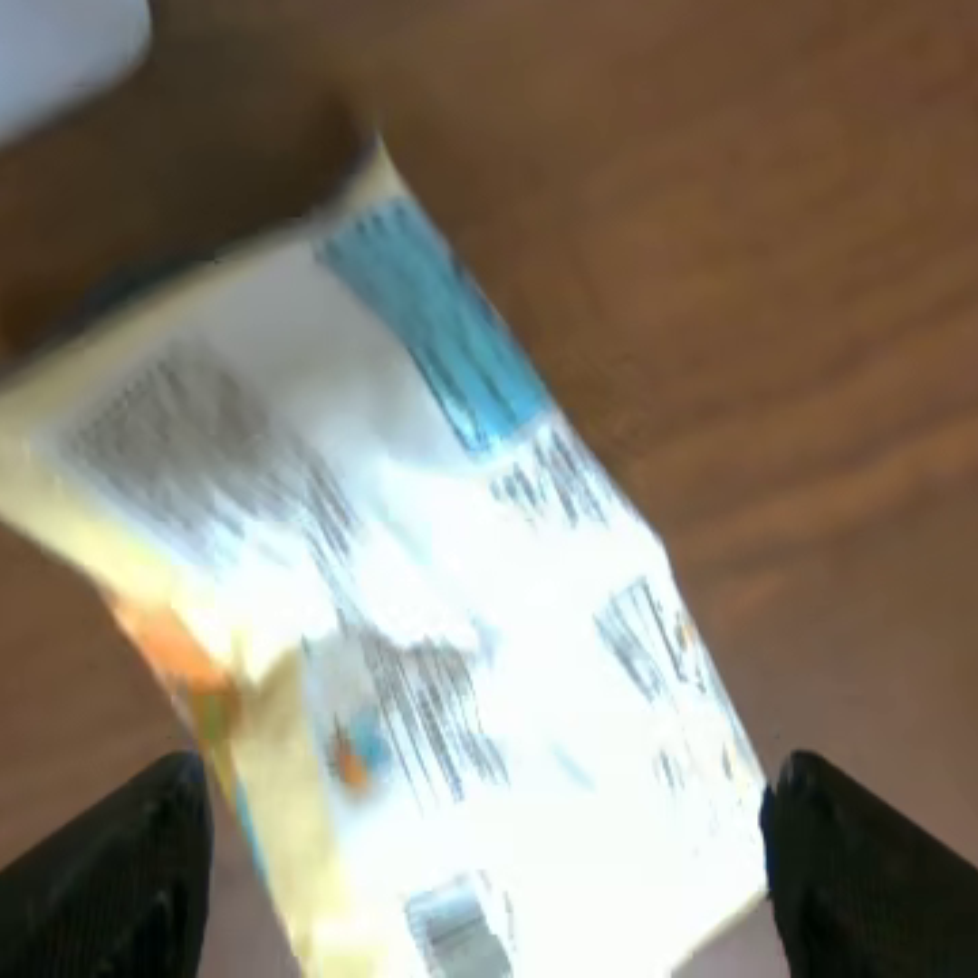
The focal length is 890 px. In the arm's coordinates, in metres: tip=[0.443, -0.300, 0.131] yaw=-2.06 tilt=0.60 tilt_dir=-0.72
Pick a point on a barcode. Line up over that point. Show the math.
Barcode: pixel (177, 446)
Where the gripper would land: (406, 700)
Offset right in the image: about -0.048 m
Offset up in the image: about 0.052 m
Image right, in the arm's axes = (cos(yaw), sin(yaw)) = (cos(-2.06), sin(-2.06)) = (-0.470, -0.883)
Image up, in the arm's axes = (-sin(yaw), cos(yaw)) = (0.883, -0.470)
Move = offset right * image right + offset up * image up = -0.048 * (-0.470, -0.883) + 0.052 * (0.883, -0.470) = (0.068, 0.018) m
Goal = tip + move = (0.443, -0.300) + (0.068, 0.018) = (0.511, -0.282) m
Length of the move = sqrt(0.068^2 + 0.018^2) = 0.070 m
Lined up already (within 0.02 m)? 0.070 >= 0.02, so no
